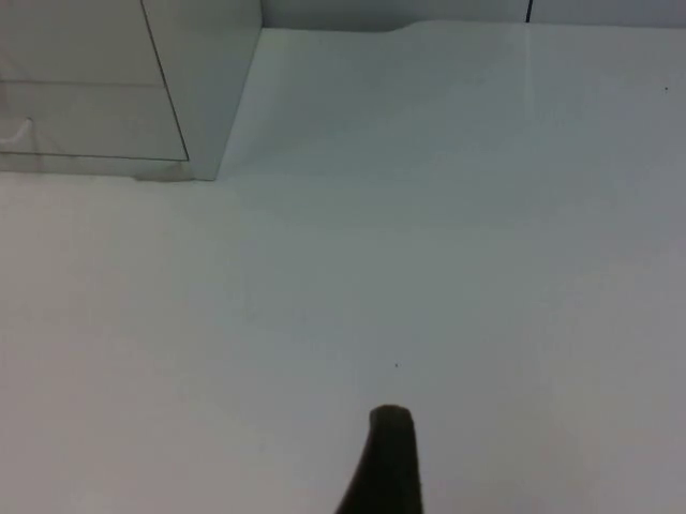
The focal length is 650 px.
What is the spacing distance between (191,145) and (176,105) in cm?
4.0

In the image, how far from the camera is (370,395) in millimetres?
426

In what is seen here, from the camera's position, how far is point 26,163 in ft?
1.87

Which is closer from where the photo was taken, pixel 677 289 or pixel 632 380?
pixel 632 380

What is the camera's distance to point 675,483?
0.38m

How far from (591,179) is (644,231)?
67 millimetres

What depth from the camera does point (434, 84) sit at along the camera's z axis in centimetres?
64.3

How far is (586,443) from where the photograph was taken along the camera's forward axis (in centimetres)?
39.9

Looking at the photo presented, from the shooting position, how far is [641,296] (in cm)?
46.8

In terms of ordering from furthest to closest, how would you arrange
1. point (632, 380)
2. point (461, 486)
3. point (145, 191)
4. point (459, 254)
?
1. point (145, 191)
2. point (459, 254)
3. point (632, 380)
4. point (461, 486)

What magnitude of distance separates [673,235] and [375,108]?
28.2cm

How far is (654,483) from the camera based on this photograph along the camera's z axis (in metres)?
0.38

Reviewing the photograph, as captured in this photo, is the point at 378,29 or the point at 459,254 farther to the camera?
the point at 378,29

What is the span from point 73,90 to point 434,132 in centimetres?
30.4

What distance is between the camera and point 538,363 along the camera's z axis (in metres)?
0.44

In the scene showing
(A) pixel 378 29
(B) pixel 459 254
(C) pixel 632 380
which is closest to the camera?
(C) pixel 632 380

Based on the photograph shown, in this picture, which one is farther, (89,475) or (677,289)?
(677,289)

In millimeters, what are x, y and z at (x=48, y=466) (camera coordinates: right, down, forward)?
(-180, 117, 405)

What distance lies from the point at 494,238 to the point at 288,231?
162 millimetres

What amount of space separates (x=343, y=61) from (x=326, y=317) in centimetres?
32.7

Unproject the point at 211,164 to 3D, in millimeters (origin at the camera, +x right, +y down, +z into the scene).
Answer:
(-111, -95, 559)

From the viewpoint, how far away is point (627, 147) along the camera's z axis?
571 mm

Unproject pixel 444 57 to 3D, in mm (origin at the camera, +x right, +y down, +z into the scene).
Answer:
(105, -224, 672)
